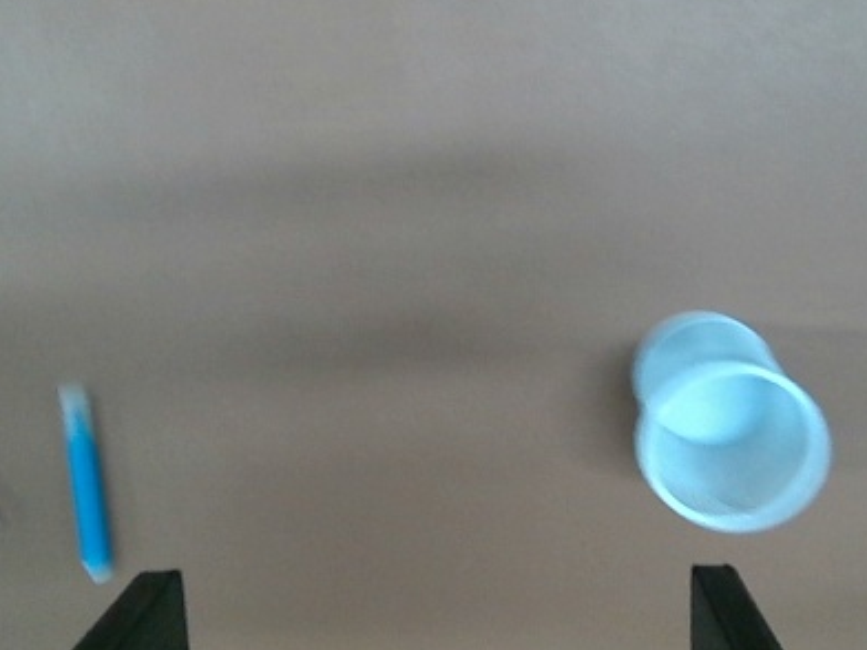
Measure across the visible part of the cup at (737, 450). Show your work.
True size ≈ 13.3 cm
Edge pixels: (644, 340), (794, 517)
Apparent size = √((794 - 644)² + (517 - 340)²) = 232 px
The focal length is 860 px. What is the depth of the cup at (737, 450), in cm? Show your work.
Distance = focal length × true size / apparent size = 860 × 13.3 / 232 = 49.3 cm
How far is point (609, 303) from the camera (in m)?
0.514
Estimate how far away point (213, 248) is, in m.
0.533
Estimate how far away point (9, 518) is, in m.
0.593
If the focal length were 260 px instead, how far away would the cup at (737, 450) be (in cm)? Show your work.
Distance = focal length × true size / apparent size = 260 × 13.3 / 232 = 14.9 cm
